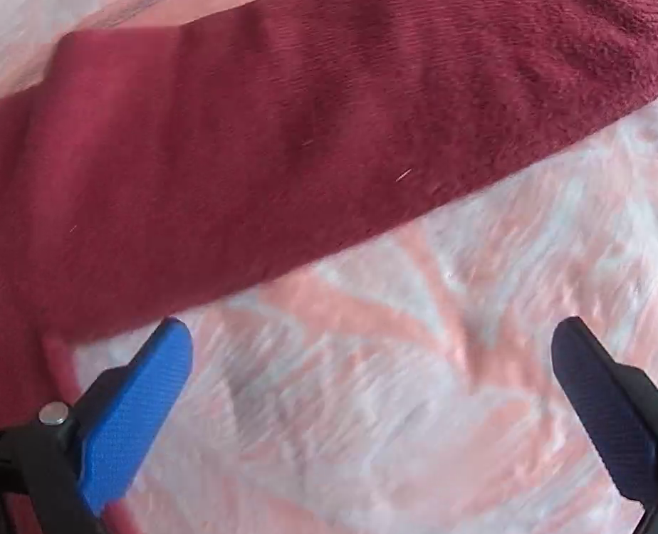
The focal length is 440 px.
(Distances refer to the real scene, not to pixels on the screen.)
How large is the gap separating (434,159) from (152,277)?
0.132m

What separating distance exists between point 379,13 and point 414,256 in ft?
0.374

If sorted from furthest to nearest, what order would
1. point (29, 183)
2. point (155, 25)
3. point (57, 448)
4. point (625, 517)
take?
point (155, 25), point (29, 183), point (625, 517), point (57, 448)

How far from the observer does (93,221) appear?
187 mm

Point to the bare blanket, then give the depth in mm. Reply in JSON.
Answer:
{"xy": [513, 376], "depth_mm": 158}

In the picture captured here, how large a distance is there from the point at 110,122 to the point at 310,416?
0.167 m

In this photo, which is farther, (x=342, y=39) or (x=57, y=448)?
(x=342, y=39)

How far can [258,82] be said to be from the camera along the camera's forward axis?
0.599ft

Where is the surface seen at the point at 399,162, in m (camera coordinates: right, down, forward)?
(0.028, -0.042, 0.172)

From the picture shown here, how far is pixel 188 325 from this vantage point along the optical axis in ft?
0.603

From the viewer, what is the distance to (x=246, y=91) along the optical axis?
183 millimetres

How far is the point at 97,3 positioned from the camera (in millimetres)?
224

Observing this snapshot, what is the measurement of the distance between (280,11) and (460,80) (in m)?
0.097

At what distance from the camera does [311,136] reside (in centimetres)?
17.6

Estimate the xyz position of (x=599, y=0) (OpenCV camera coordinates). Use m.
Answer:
(0.134, -0.129, 0.157)

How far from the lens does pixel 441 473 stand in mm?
158

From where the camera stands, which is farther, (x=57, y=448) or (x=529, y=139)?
(x=529, y=139)

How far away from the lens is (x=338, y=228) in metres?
0.175
